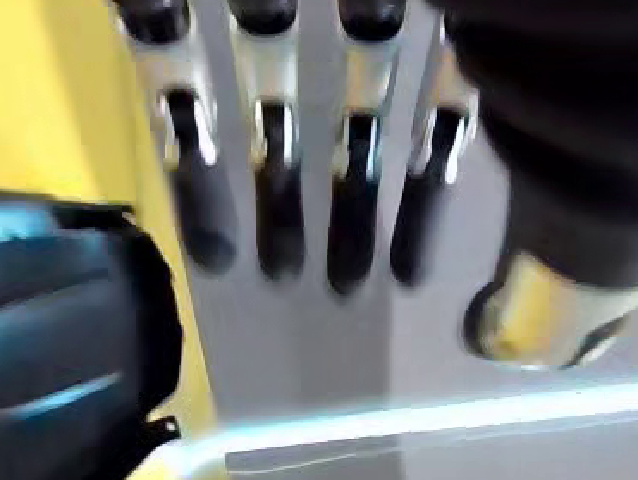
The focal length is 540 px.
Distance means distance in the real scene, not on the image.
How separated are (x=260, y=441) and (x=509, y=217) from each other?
38.52 inches

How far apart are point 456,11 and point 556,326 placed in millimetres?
79

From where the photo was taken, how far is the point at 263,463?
0.98m

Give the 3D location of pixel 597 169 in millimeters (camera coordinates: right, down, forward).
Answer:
(28, -7, 56)

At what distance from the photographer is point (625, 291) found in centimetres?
7.3

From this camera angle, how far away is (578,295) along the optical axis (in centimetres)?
7.8

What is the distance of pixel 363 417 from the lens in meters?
0.97

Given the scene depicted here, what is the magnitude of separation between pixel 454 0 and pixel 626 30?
1.6 cm

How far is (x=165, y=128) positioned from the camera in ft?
0.40

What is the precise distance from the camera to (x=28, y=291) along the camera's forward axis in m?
0.23

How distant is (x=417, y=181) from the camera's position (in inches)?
6.17

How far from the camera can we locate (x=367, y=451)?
990mm

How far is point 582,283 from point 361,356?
2.870ft

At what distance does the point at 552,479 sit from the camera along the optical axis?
1.04 m

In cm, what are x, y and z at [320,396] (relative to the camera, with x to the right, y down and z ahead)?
(0.3, 28.2, 94.6)

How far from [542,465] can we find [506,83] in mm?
1152

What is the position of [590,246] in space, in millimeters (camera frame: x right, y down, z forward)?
(33, 1, 66)
